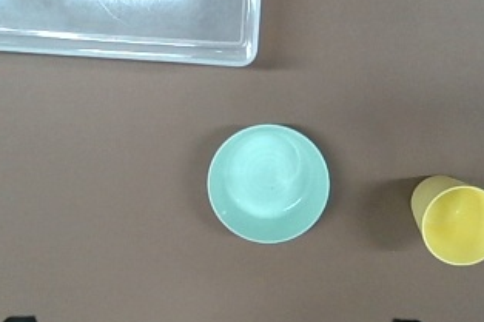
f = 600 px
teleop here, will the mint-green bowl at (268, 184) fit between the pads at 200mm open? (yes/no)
Yes.
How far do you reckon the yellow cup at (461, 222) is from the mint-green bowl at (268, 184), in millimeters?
About 201mm.
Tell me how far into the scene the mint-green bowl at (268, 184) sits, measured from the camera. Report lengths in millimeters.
About 633mm.
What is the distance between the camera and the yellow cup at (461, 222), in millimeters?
About 608mm.
